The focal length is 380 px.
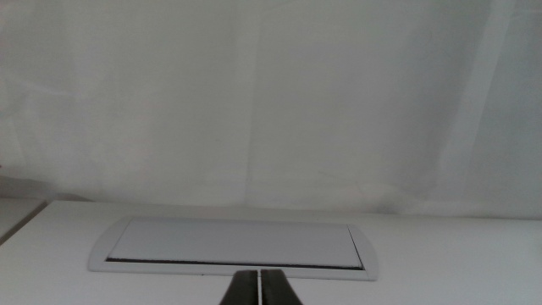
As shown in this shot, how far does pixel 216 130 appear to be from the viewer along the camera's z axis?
53.8 centimetres

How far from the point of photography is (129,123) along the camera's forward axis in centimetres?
53.7

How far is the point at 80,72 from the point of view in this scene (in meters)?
0.508

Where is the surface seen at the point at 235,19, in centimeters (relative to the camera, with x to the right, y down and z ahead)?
(-5.0, -16.7, 47.4)

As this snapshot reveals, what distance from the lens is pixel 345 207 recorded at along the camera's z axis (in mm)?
595

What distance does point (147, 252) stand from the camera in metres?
0.463

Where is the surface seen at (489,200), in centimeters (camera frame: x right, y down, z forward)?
(32.8, 7.0, 59.1)

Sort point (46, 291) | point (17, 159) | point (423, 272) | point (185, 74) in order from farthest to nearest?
point (17, 159) → point (185, 74) → point (423, 272) → point (46, 291)

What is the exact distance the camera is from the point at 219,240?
49.4 centimetres

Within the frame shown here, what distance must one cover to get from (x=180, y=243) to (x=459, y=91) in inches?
16.49

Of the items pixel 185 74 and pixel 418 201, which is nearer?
pixel 185 74

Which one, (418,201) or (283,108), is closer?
(283,108)

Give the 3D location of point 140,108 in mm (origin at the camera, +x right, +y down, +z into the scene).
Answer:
(-185, -64, 527)

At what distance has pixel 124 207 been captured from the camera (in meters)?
0.569

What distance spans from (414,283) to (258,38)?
1.138 ft

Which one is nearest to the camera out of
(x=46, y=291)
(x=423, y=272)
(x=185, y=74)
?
(x=46, y=291)

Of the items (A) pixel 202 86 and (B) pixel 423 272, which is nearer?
(B) pixel 423 272

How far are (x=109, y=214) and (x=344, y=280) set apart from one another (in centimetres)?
33.8

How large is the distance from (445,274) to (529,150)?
24.8 cm

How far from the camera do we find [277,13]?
47.1cm

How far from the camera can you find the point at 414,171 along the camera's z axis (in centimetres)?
57.1

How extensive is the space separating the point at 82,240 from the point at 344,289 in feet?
1.071

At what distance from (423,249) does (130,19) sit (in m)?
0.477
